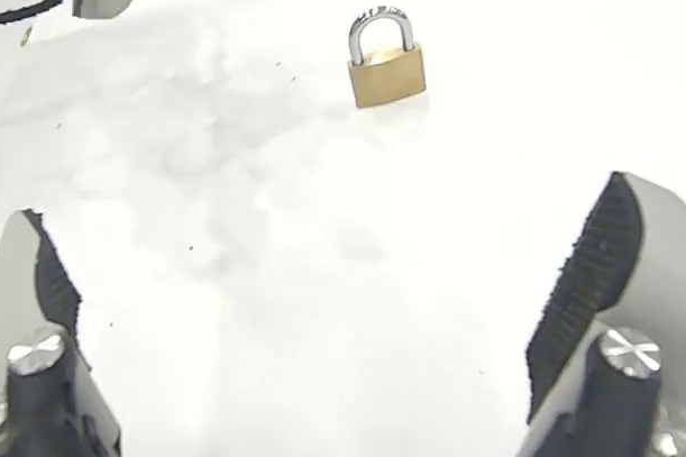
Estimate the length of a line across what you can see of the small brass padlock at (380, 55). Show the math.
Real size ≈ 4.2 cm
Opposite edges: (349, 62), (419, 48)
Apparent size = √((419 − 349)² + (62 − 48)²) = 71 px
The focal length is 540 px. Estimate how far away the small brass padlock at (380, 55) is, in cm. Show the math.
Distance from the camera = focal length × real size / apparent size = 540 × 4.2 / 71 = 31.9 cm
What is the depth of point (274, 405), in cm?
22.7
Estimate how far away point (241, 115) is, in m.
0.365
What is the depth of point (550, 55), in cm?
32.5
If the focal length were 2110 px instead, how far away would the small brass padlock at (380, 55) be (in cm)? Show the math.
Distance from the camera = focal length × real size / apparent size = 2110 × 4.2 / 71 = 124.8 cm
